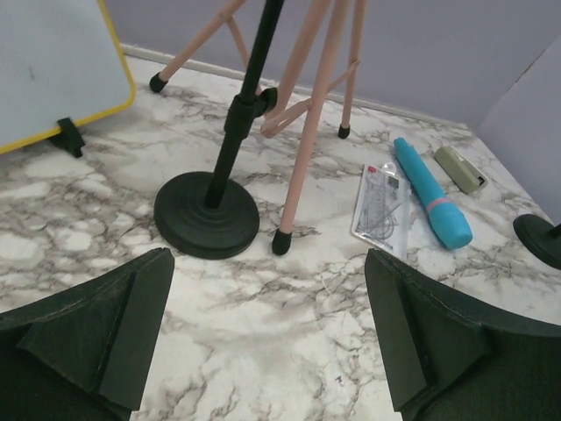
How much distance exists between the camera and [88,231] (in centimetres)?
31.3

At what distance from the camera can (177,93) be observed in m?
0.503

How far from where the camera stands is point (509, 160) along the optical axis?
2.613ft

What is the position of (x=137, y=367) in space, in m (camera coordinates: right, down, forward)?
(-0.049, 0.051, 0.113)

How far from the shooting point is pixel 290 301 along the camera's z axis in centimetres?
34.3

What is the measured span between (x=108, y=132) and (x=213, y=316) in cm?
25.6

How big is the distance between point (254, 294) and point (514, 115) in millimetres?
793

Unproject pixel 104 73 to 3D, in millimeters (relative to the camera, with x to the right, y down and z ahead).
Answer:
(-198, -156, 376)

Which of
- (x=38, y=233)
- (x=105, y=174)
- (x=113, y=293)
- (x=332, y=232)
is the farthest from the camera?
(x=332, y=232)

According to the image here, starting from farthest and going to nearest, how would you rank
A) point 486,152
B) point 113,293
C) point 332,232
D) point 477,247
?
point 486,152 > point 477,247 > point 332,232 > point 113,293

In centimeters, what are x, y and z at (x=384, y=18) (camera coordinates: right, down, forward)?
(17.9, -34.7, 60.3)

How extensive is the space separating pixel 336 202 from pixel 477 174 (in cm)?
33.2

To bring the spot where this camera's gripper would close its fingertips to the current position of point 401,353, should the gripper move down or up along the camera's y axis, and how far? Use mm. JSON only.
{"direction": "down", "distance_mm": 24}

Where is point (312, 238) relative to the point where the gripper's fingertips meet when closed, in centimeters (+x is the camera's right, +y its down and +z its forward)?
(4.1, 0.9, 26.2)

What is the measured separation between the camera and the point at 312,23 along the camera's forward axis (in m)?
0.357

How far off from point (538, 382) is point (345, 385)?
0.284m

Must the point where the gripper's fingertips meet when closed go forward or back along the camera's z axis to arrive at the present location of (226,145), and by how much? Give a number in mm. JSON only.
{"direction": "forward", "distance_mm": 150}

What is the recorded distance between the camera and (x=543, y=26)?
27.28 inches

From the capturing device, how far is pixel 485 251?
20.67 inches

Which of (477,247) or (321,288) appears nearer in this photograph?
(321,288)

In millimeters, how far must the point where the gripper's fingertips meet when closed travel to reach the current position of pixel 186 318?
179

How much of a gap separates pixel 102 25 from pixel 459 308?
437 millimetres

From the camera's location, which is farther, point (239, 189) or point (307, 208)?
point (307, 208)

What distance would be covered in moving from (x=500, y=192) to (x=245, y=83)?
621 millimetres

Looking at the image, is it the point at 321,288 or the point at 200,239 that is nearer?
the point at 200,239

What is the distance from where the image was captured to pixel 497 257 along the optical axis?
52.6cm

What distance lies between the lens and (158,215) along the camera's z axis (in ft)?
1.105
